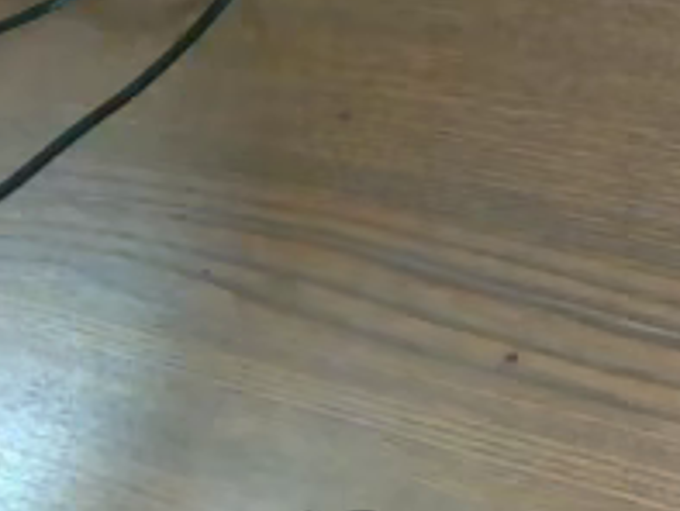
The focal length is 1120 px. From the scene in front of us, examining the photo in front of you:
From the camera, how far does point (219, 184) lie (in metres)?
0.333

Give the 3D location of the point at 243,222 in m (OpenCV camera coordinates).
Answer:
(-0.027, -0.010, 0.331)

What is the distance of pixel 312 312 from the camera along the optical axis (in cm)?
32.6

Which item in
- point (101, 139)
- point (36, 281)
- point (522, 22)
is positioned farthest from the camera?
point (36, 281)

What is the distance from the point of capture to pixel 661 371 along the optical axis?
10.99 inches

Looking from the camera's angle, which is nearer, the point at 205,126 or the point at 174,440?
the point at 205,126

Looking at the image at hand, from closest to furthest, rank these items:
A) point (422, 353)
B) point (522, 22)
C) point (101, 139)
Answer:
point (522, 22), point (422, 353), point (101, 139)

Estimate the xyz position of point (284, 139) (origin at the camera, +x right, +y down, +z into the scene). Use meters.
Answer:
(-0.015, -0.033, 0.319)

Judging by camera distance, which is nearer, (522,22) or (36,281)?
(522,22)

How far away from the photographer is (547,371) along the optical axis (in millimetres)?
295

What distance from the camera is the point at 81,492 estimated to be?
0.382m

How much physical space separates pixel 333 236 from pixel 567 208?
2.73 inches

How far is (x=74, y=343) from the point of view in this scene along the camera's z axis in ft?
1.219

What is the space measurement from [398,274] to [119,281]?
95mm

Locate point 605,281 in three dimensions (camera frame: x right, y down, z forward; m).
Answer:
(0.068, 0.007, 0.281)

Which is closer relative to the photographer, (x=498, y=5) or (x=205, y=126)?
(x=498, y=5)

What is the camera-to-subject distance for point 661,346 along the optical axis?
0.278 m

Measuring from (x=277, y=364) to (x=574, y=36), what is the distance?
131mm

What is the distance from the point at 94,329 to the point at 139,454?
0.041m

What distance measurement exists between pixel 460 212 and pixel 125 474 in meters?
0.147

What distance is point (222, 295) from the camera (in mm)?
340

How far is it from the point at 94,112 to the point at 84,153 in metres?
0.014

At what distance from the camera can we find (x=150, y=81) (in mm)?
337
